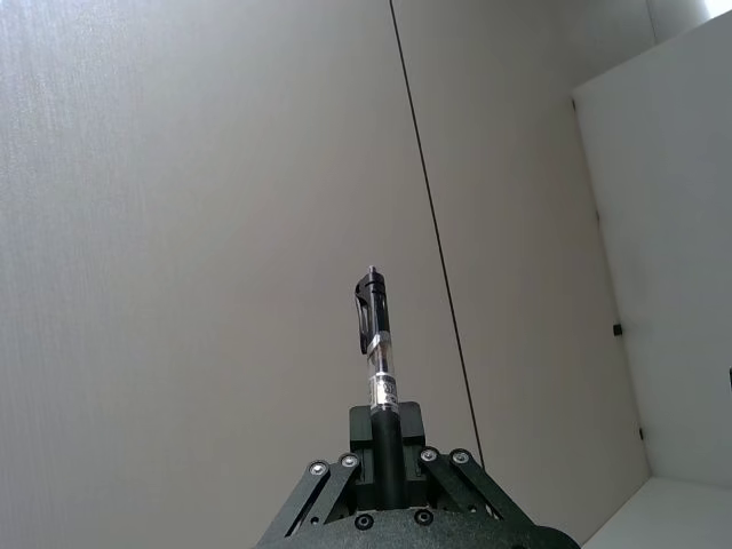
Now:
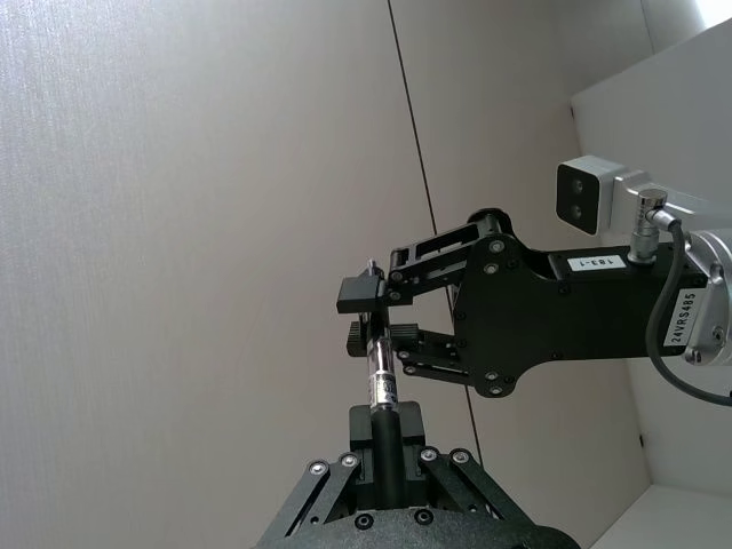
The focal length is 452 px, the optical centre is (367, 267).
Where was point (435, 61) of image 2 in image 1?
[435, 52]
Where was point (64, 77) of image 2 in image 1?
[61, 68]
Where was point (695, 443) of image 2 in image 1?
[695, 436]
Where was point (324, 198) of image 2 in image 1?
[323, 191]
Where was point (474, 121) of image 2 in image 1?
[474, 114]
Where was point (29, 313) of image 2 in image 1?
[27, 306]
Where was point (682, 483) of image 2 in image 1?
[681, 475]
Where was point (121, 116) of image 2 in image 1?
[119, 107]
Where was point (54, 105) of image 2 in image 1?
[51, 97]
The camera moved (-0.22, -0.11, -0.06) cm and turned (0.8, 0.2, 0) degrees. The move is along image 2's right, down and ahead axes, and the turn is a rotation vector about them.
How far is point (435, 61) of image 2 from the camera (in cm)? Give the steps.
Match in image 1: (435, 52)
Lens distortion: small
With the camera's turn undone = (435, 52) rotated by (-0.8, -0.2, 0) degrees = (433, 60)
Parallax in x = 433 - 435 = -2 px, too small to triangulate
Depth ≈ 58.9 cm
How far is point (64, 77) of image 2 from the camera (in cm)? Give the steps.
Match in image 1: (61, 68)
Lens distortion: small
With the camera's turn undone = (61, 68) rotated by (-0.8, -0.2, 0) degrees = (61, 75)
Parallax in x = 61 - 64 = -3 px, too small to triangulate
Depth ≈ 32.7 cm
